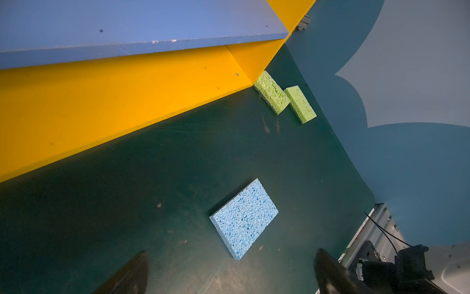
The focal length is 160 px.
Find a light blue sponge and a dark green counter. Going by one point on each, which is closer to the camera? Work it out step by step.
Light blue sponge: at (244, 218), depth: about 28.1 cm
Dark green counter: at (127, 203), depth: about 22.3 cm
Depths: 22.3 < 28.1
Answer: dark green counter
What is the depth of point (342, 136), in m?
0.608
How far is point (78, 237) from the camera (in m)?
0.189
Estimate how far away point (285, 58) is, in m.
0.609
